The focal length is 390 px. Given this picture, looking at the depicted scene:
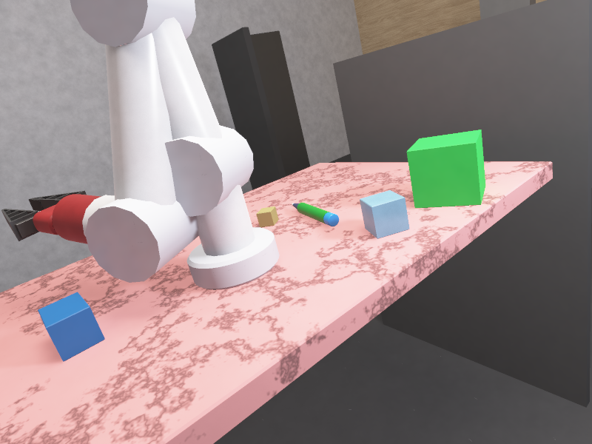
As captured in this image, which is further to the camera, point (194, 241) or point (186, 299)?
point (194, 241)

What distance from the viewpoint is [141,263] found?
15.83 inches

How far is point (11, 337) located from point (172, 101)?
351 millimetres

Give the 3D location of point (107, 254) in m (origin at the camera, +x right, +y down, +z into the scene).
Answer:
(-0.198, 0.035, 0.409)

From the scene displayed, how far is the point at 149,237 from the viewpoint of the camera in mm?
387

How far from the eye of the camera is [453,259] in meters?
0.98

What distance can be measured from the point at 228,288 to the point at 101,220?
6.09 inches

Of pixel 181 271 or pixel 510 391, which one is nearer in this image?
pixel 181 271

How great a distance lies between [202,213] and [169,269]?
0.552 ft

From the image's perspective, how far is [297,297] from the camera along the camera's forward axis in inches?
15.77

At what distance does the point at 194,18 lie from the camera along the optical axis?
447 mm

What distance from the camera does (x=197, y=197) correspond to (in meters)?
0.43

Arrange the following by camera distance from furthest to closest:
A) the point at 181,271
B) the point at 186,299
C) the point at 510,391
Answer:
the point at 510,391
the point at 181,271
the point at 186,299

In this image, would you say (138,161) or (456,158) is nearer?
(138,161)

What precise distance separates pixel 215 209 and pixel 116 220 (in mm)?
106

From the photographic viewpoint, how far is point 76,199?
18.68 inches

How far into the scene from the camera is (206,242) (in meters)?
0.47

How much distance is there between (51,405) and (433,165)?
494 millimetres

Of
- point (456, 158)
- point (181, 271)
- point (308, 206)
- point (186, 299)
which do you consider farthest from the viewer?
point (308, 206)

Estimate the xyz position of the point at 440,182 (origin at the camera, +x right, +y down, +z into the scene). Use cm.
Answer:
(19.6, -5.4, 52.7)

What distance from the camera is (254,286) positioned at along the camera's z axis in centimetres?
44.7

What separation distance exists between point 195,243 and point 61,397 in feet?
1.10

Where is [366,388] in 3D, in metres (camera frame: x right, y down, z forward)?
(0.193, 0.455, 1.060)
